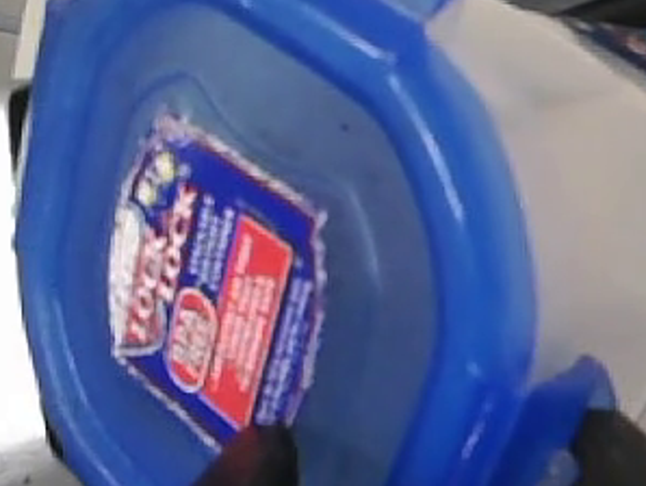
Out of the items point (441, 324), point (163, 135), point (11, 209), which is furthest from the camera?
point (11, 209)

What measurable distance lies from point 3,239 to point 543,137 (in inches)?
4.34

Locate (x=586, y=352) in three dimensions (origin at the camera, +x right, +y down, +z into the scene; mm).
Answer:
(30, 12, 120)

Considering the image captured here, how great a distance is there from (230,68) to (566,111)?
0.136 feet

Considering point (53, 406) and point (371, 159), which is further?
point (53, 406)

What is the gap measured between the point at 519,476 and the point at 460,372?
0.047 feet

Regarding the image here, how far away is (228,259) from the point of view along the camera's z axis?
13.9cm

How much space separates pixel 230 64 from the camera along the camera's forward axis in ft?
0.434

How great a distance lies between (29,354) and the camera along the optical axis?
0.191 meters

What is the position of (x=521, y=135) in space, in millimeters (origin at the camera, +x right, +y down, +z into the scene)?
(22, -12, 119)

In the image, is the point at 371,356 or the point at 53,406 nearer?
the point at 371,356

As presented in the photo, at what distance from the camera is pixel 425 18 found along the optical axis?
0.356ft

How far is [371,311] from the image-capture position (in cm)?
11.8

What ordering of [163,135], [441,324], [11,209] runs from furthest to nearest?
[11,209] > [163,135] > [441,324]

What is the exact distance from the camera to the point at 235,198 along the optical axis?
0.449 feet

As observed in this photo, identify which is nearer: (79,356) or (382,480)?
(382,480)

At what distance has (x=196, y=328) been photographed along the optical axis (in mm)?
147

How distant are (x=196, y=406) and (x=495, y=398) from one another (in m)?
0.057

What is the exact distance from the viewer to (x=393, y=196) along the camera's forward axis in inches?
4.39

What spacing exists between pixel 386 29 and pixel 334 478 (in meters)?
0.052

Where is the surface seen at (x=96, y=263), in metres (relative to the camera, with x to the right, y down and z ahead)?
(-0.034, 0.003, 0.165)

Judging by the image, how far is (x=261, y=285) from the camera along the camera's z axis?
0.442ft
